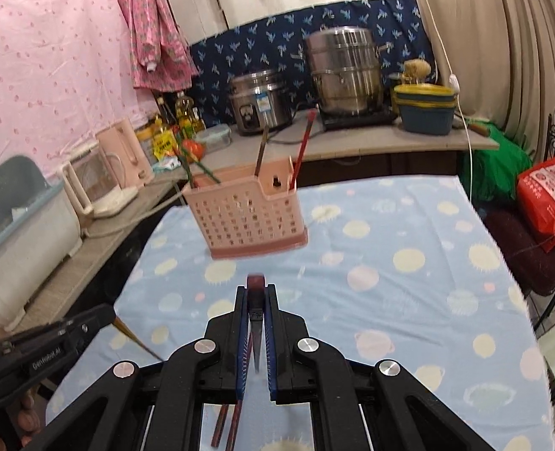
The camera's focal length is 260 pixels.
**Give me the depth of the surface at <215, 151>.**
100.0 cm

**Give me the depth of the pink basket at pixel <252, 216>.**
42.9 cm

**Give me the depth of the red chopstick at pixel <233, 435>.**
21.2 cm

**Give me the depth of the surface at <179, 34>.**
96.7 cm

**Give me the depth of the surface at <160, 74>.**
107.3 cm

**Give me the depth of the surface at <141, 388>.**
5.7 cm

